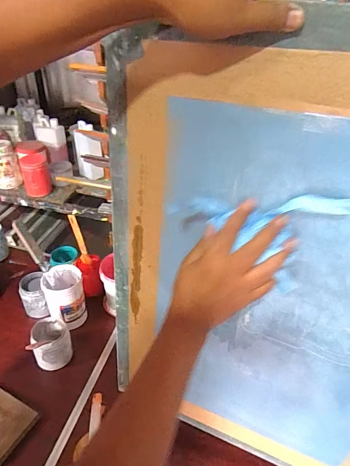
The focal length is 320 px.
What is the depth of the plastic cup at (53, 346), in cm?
76.9
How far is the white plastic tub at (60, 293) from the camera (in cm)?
84.4
